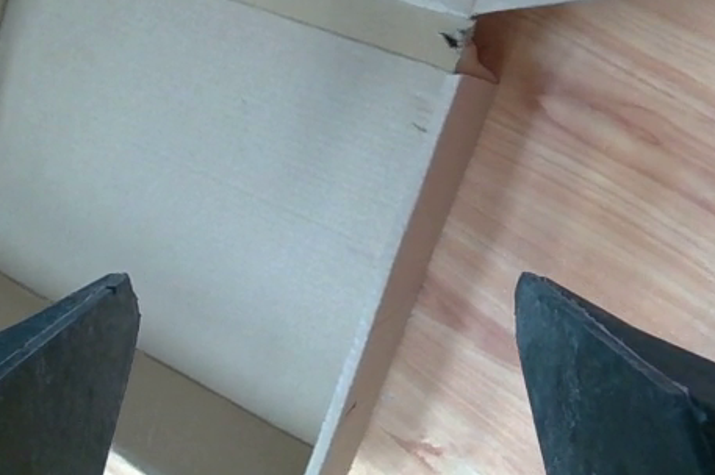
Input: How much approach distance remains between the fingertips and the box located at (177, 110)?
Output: Estimated 15.9 centimeters.
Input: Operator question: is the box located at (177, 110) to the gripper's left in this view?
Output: Yes.
